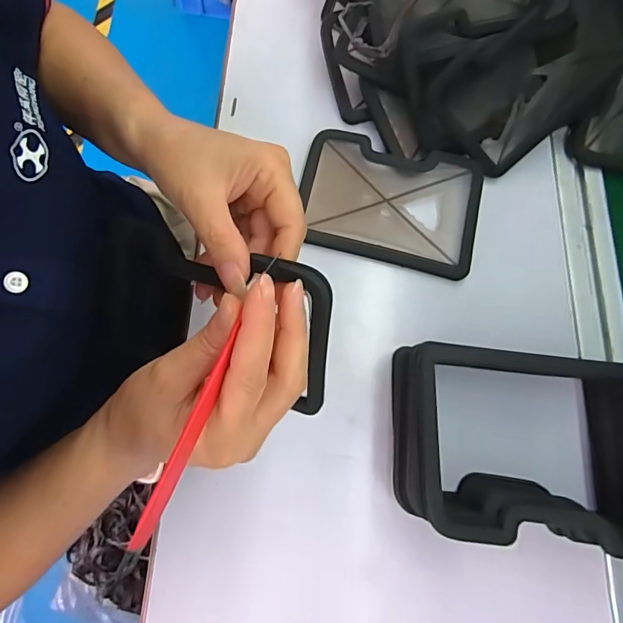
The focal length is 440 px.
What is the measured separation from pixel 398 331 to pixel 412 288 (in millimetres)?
37

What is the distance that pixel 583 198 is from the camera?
0.400 metres

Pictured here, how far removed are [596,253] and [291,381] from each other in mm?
316

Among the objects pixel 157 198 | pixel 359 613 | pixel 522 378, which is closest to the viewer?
pixel 359 613

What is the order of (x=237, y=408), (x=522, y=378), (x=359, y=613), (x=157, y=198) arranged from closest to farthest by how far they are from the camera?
(x=237, y=408), (x=359, y=613), (x=522, y=378), (x=157, y=198)

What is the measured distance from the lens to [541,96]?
0.359m

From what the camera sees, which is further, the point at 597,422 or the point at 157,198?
the point at 157,198

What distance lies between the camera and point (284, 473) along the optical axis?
0.344 meters

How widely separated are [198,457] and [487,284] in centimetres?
27.1

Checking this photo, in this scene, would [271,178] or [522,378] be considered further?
[522,378]

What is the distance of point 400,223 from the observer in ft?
1.205

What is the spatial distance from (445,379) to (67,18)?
390 millimetres

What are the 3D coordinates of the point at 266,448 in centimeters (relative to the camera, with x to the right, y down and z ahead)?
(-3.7, 9.7, 34.5)

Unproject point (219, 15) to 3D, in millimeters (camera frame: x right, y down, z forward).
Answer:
(-295, -948, 1255)

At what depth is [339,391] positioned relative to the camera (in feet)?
1.155

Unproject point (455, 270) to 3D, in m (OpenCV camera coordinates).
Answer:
(0.112, -0.037, 0.366)

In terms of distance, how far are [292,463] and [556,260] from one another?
0.866ft

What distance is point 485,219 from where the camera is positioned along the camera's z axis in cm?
38.1

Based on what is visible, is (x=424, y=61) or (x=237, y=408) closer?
(x=237, y=408)

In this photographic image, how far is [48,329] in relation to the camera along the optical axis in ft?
0.781

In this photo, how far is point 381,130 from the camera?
1.249 ft

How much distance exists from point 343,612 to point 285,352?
21.4cm

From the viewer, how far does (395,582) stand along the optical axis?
33.4cm
